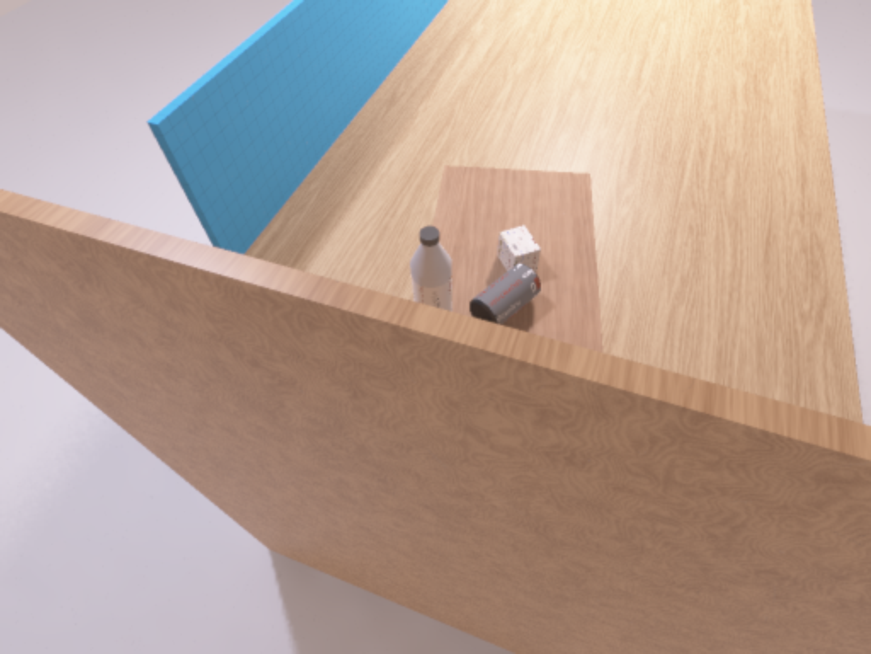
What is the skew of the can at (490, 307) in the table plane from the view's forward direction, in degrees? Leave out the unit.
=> 49
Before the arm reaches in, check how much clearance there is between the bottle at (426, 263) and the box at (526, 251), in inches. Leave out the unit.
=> 5.5
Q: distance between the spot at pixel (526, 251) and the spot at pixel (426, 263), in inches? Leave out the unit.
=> 9.5
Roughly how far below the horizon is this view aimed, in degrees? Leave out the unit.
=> 54
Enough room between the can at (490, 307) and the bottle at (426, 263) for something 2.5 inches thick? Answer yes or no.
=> no
